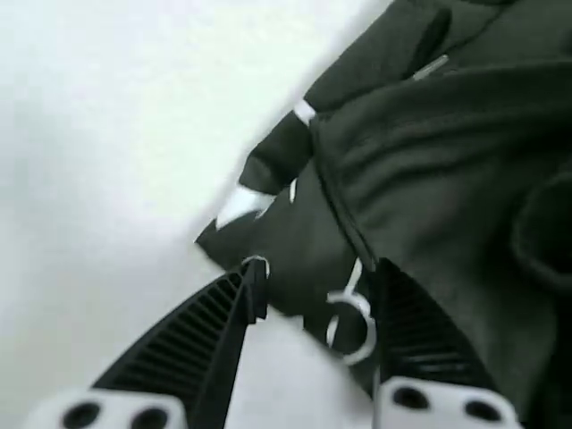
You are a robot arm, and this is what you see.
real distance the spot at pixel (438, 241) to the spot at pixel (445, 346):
5.3 cm
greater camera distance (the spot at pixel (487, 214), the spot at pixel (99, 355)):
the spot at pixel (99, 355)
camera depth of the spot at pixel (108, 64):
12.5 cm
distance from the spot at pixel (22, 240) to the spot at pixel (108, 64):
7.5 cm
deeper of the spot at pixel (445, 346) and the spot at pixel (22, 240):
the spot at pixel (22, 240)
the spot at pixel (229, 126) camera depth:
13.1 cm
